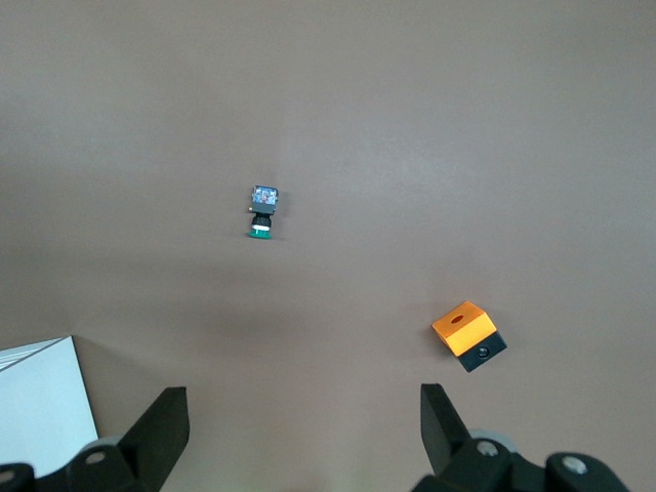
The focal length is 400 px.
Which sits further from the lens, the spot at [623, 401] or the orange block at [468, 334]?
The spot at [623, 401]
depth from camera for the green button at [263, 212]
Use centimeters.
60.0cm
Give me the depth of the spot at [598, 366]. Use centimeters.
67.0cm
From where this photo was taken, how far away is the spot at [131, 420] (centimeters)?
65.7cm
